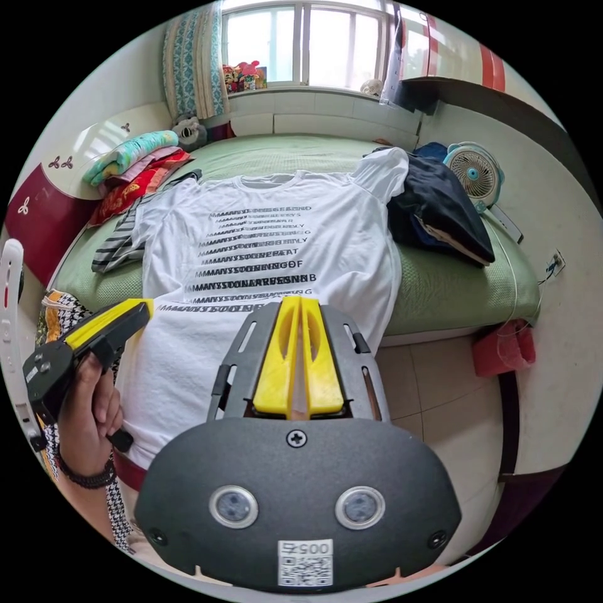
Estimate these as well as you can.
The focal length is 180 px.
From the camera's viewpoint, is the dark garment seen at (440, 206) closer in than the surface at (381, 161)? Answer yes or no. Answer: yes
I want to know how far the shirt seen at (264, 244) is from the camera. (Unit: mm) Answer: 322 mm
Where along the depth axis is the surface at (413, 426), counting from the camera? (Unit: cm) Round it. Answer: 56 cm
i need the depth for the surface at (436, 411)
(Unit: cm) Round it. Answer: 58 cm
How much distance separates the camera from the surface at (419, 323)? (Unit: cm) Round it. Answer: 32 cm
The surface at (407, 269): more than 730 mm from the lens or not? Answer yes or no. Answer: no
